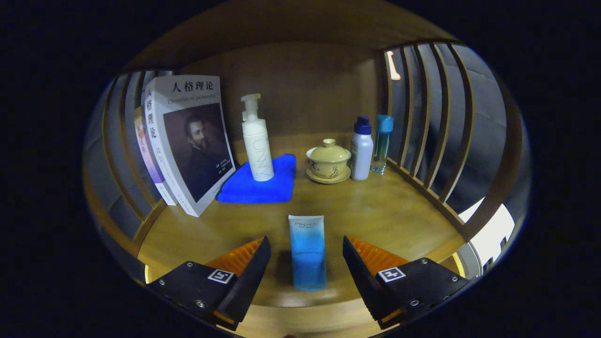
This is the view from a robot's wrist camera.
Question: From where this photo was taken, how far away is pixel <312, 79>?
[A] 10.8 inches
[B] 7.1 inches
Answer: A

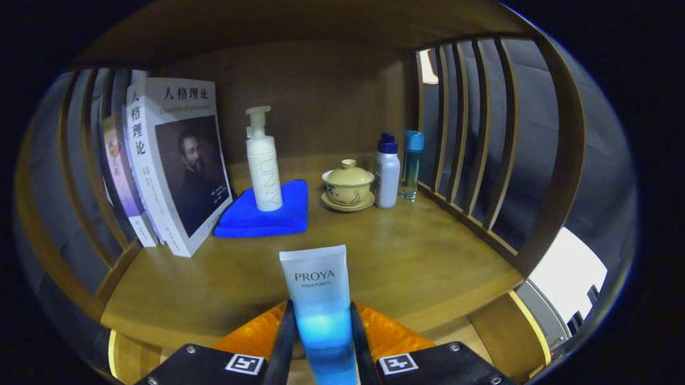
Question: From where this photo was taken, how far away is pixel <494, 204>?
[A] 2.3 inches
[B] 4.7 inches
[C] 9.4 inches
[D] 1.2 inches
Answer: C

